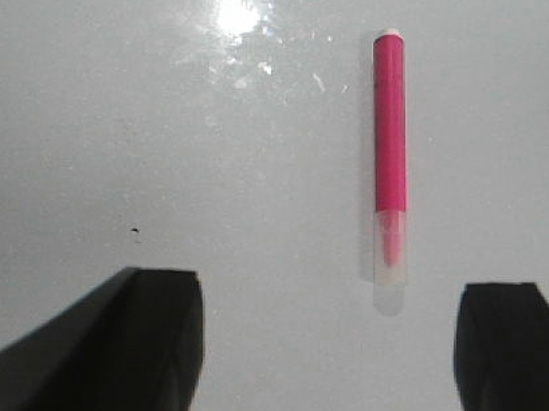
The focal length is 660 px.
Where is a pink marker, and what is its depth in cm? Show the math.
Position in the image: (389, 116)
Opposite edges: (389, 30), (390, 284)
Size in pixels = sqrt((390 - 389)^2 + (284 - 30)^2) = 254 px
True size: about 12.8 cm
Distance = focal length * true size / size in pixels = 660 * 12.8 / 254 = 33.3 cm
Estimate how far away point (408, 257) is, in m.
0.321
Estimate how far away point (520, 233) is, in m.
0.331
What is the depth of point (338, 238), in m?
0.320
